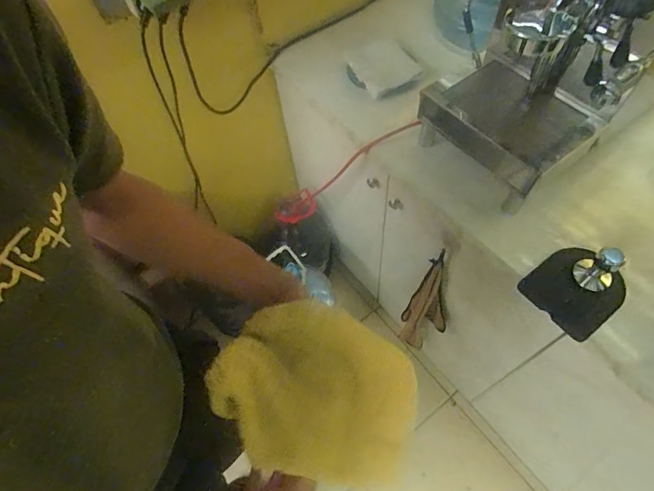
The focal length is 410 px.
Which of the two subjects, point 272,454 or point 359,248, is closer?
point 272,454

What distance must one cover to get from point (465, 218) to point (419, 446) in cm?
93.8

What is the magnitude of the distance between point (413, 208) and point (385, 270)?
41.2 cm

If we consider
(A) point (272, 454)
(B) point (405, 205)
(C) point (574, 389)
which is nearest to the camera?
(A) point (272, 454)

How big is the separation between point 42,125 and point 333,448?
1.266 feet

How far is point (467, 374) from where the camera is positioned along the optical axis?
3.911ft

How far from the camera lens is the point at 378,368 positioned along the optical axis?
1.549 feet

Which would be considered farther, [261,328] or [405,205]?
[405,205]

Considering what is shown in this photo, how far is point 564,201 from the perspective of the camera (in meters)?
0.992

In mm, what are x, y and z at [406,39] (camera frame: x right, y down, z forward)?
(207, -539, 1061)

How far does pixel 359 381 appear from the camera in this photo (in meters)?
0.467

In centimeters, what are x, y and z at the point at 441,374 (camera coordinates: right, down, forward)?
(38.0, 42.8, 134.6)

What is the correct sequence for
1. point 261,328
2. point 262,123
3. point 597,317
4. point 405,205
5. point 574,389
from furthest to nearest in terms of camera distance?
point 262,123
point 405,205
point 574,389
point 597,317
point 261,328

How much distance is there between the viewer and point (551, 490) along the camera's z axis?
121.5cm

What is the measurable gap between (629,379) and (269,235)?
1038 millimetres

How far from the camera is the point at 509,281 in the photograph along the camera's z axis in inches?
29.85

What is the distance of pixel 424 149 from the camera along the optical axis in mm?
859

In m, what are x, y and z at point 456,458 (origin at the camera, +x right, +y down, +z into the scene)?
(0.433, 0.713, 1.355)

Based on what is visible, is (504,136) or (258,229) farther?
(258,229)

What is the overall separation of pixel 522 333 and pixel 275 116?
0.852 meters

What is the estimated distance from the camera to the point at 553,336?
0.719 metres

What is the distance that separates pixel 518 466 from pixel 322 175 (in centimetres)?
110.8

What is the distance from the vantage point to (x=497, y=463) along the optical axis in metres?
1.323
